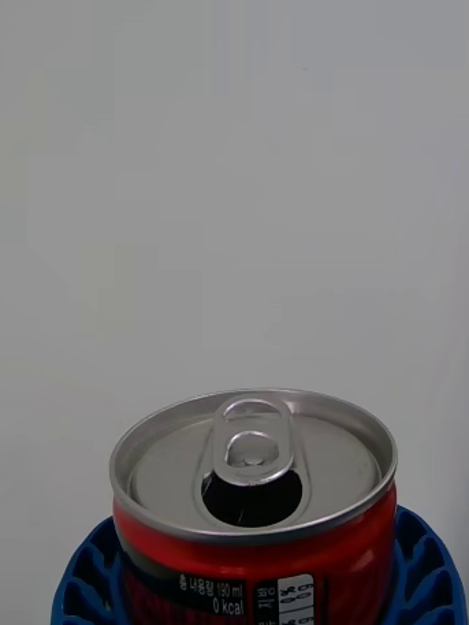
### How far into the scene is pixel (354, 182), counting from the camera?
Around 35.6 cm.

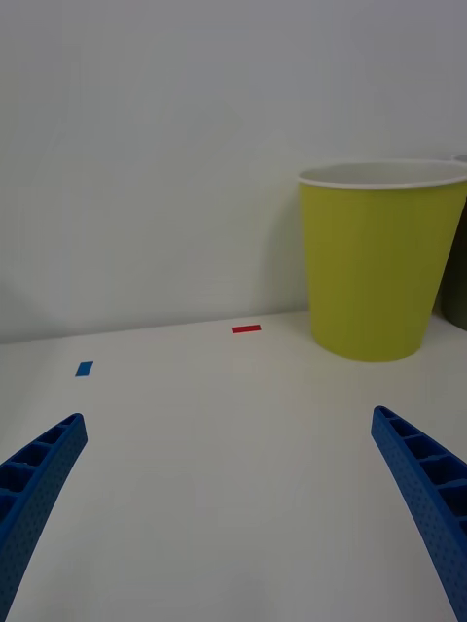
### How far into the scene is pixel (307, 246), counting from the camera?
Around 49.7 cm.

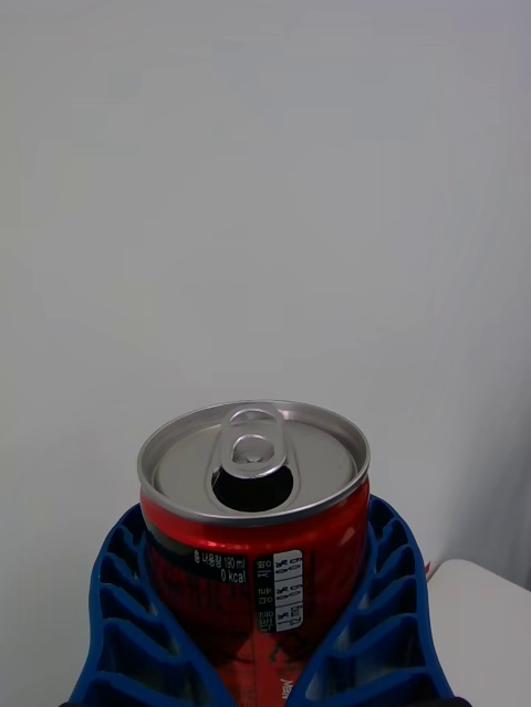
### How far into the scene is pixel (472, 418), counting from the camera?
Around 57.6 cm.

